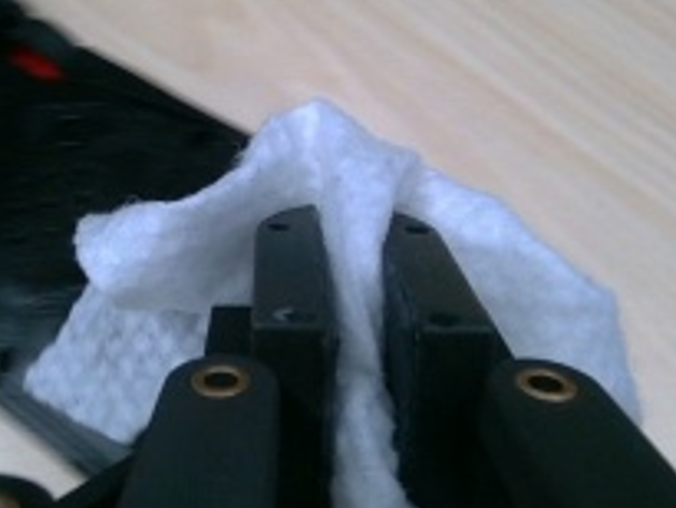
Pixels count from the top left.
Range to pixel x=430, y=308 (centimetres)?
7.6
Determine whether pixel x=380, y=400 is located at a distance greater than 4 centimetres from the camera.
Yes.
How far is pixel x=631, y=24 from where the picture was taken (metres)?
0.211
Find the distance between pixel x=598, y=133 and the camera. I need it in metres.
0.189
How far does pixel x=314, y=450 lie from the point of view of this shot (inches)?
2.9
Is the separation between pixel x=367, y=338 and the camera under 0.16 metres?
Yes.
